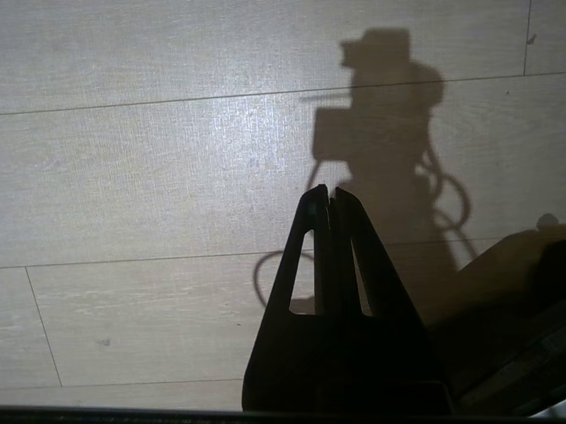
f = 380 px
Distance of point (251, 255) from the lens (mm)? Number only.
509
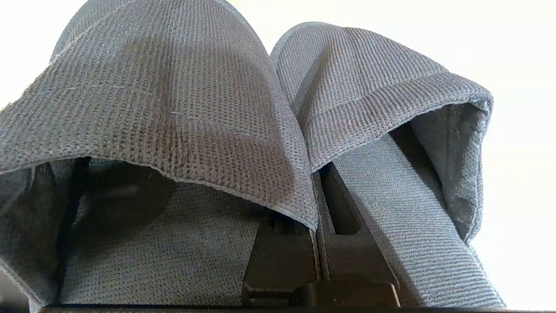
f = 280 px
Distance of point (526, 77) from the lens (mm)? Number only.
517
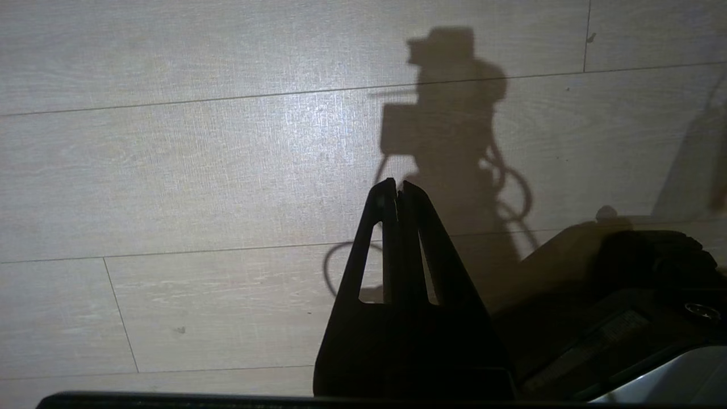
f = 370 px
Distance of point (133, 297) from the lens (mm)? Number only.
540
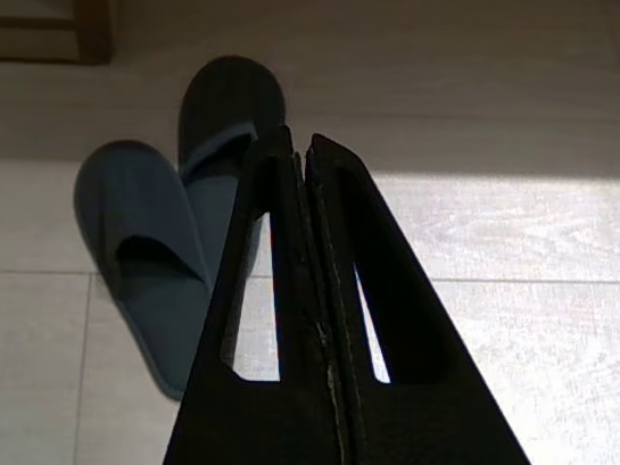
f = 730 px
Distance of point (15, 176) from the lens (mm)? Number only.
741
